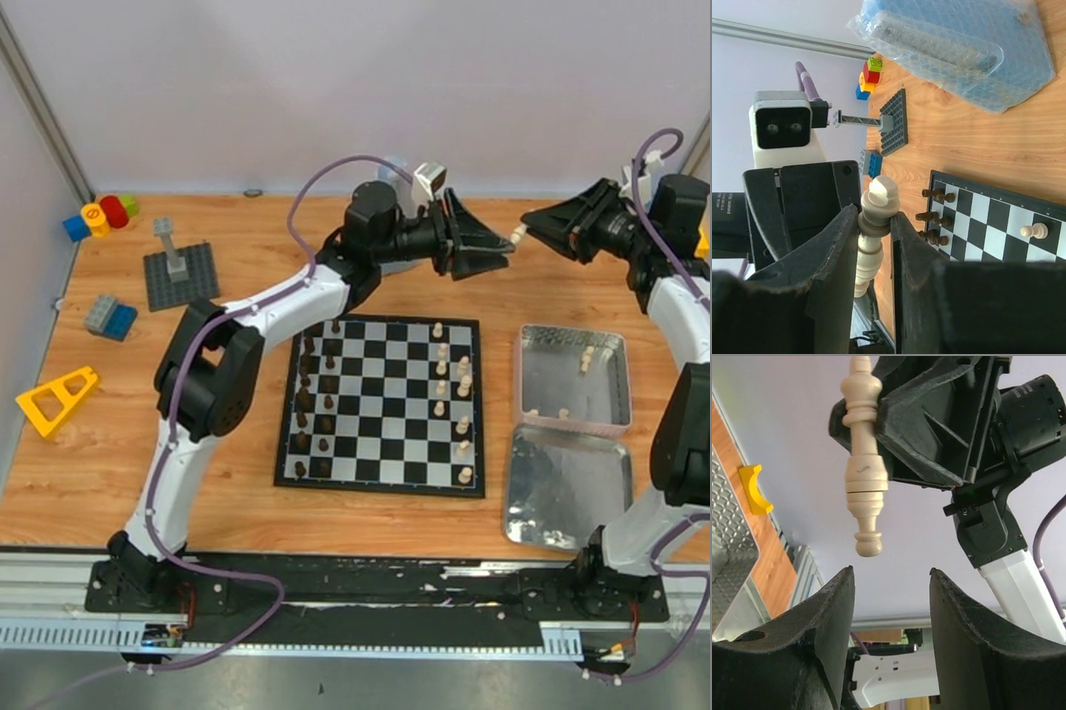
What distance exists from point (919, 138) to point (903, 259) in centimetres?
57.2

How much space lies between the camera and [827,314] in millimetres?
87

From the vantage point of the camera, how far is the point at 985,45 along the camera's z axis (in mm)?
327

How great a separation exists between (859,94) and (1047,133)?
2.187ft

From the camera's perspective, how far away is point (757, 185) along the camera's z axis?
22.0cm

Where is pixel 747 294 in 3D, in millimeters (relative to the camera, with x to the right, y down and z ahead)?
(-19, 16, 43)

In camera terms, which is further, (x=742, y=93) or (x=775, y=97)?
(x=742, y=93)

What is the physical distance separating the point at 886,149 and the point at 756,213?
1.903ft

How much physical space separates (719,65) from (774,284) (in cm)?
92.2

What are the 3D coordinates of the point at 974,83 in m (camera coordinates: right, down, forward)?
(0.098, -0.107, 0.361)

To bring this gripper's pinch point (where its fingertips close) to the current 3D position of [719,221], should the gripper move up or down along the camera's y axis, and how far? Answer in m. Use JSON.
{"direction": "down", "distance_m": 0.024}

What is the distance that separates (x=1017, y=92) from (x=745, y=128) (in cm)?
73.3

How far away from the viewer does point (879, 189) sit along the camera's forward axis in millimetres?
131

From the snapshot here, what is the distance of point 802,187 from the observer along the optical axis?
24.2 centimetres

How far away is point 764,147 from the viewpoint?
9.80 inches

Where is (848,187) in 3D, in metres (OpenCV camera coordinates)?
(-0.031, 0.008, 0.248)

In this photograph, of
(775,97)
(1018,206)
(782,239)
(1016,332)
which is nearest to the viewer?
(1016,332)

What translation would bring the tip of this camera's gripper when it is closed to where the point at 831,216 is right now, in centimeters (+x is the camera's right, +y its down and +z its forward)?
(-3.8, 1.3, 9.5)

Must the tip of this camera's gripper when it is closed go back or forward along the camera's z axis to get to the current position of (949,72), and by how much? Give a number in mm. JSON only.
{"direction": "forward", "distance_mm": 197}

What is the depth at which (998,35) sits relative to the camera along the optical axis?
0.333 meters

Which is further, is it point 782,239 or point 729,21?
point 729,21

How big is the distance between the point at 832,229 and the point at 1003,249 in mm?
327

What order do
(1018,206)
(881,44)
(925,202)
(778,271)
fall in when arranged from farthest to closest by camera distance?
(925,202), (1018,206), (881,44), (778,271)

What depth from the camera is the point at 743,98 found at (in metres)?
0.849

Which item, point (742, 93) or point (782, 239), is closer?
point (782, 239)

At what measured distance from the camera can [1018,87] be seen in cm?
35.9

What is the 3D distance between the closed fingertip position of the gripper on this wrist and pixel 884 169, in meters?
0.667
